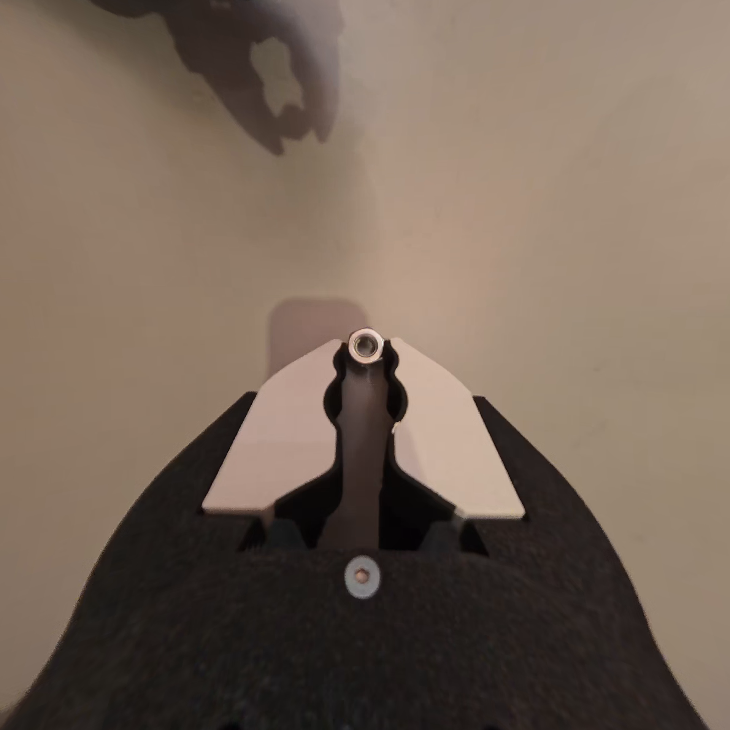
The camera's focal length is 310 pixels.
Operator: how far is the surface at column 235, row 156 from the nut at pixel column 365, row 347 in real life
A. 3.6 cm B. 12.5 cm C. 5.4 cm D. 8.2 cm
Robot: B
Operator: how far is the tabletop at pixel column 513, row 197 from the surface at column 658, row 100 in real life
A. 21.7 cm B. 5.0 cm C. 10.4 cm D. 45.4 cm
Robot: C
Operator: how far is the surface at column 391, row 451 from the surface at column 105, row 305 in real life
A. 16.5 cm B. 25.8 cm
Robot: A
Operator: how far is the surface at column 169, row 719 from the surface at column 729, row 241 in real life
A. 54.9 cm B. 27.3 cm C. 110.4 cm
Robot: B
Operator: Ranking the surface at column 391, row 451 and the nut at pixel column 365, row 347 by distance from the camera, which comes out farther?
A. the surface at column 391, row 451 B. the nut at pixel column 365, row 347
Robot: B
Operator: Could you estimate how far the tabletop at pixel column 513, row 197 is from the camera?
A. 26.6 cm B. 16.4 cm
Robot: B
